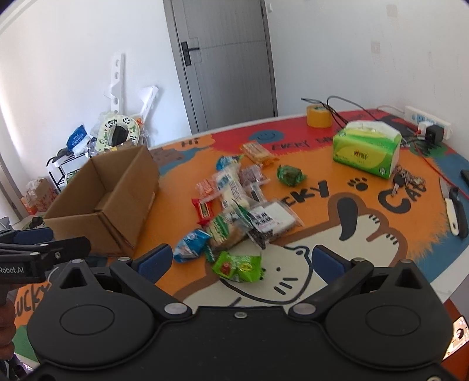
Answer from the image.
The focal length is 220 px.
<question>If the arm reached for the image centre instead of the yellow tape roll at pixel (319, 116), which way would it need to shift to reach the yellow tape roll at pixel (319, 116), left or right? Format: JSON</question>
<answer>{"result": "right"}</answer>
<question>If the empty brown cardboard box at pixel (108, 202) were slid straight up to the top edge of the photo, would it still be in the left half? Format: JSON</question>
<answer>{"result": "yes"}</answer>
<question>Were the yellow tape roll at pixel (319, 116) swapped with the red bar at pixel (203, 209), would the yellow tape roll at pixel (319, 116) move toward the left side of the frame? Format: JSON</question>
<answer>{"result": "yes"}</answer>
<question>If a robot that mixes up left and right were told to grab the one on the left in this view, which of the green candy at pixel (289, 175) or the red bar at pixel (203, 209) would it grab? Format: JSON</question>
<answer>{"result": "the green candy"}</answer>
